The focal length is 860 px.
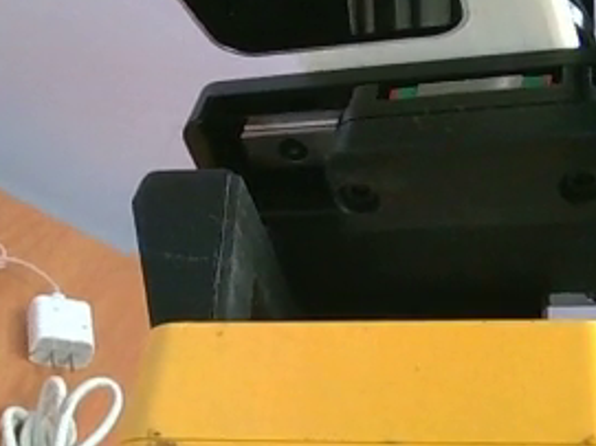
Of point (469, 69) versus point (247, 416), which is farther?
point (469, 69)

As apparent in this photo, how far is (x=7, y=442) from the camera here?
514 millimetres

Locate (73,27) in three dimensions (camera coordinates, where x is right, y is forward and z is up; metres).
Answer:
(-0.177, 0.717, 0.154)

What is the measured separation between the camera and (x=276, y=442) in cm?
9.0

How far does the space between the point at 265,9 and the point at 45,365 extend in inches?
20.45

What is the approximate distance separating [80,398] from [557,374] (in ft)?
1.579

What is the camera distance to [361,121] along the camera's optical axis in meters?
0.153

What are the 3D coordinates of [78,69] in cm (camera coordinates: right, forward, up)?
(-17.8, 73.2, 12.4)

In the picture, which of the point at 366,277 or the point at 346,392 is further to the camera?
the point at 366,277

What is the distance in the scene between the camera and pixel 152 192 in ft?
0.515

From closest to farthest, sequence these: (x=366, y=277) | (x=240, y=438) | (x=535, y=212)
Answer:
(x=240, y=438) < (x=535, y=212) < (x=366, y=277)

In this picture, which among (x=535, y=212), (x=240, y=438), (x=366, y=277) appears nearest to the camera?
(x=240, y=438)

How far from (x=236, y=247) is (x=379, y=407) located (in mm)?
61

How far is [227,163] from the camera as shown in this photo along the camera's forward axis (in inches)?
6.84

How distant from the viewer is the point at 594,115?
0.138 metres

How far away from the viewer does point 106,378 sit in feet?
1.924

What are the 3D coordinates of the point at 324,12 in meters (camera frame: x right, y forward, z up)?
(0.004, 0.123, 0.029)

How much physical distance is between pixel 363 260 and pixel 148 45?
1.880ft

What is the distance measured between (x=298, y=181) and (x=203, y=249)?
3.1 centimetres

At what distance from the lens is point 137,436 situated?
94mm

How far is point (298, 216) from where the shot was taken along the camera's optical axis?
0.169 meters

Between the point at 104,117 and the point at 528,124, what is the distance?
0.641m
